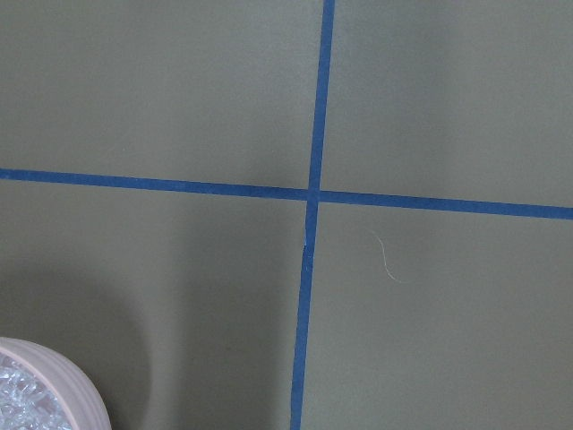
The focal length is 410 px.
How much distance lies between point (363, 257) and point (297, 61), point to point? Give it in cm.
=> 18.5 centimetres
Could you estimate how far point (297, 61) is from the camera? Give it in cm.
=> 37.3 centimetres
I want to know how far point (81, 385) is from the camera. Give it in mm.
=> 302 millimetres
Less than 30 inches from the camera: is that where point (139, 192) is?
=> yes
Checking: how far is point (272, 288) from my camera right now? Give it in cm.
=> 35.9 centimetres
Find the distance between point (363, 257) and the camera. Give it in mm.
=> 355 millimetres
